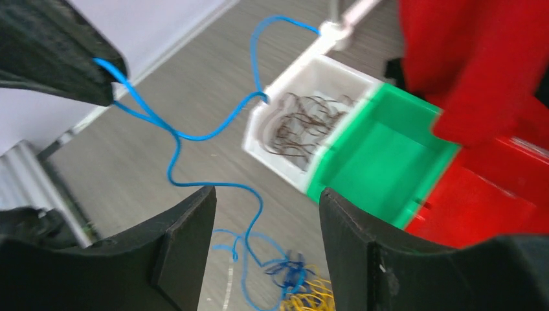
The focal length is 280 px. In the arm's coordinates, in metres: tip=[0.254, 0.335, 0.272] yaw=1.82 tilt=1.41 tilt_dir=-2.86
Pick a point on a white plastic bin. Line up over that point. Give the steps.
White plastic bin: at (319, 77)
Spot straight below the gripper: (304, 269)
Gap right in the picture ~ 0.048 m
Gap up in the picture ~ 0.284 m
Picture right, in the arm's axes = (cos(yaw), sin(yaw)) = (cos(1.82), sin(1.82)) = (-0.247, 0.969)
Picture up, in the arm's axes = (-sin(yaw), cos(yaw)) = (-0.969, -0.247)
Move = gap right * picture right + gap up * picture up = 0.048 * (-0.247, 0.969) + 0.284 * (-0.969, -0.247) = (-0.287, -0.024) m
Goal = tip + move = (0.254, 0.335) + (-0.287, -0.024) = (-0.033, 0.311) m
Length of the move = sqrt((-0.287)**2 + (-0.024)**2) = 0.288 m
Lined up before the move (within 0.02 m)? 0.288 >= 0.02, so no
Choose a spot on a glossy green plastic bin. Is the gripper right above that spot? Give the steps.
Glossy green plastic bin: at (386, 161)
Spot straight below the gripper: (304, 269)
Gap right in the picture ~ 0.129 m
Gap up in the picture ~ 0.143 m
Picture right, in the arm's axes = (cos(yaw), sin(yaw)) = (cos(1.82), sin(1.82)) = (-0.247, 0.969)
Picture up, in the arm's axes = (-sin(yaw), cos(yaw)) = (-0.969, -0.247)
Move = gap right * picture right + gap up * picture up = 0.129 * (-0.247, 0.969) + 0.143 * (-0.969, -0.247) = (-0.170, 0.090) m
Goal = tip + move = (0.254, 0.335) + (-0.170, 0.090) = (0.084, 0.425) m
Length of the move = sqrt((-0.170)**2 + 0.090**2) = 0.192 m
Lined up (within 0.02 m)? 0.192 >= 0.02, so no
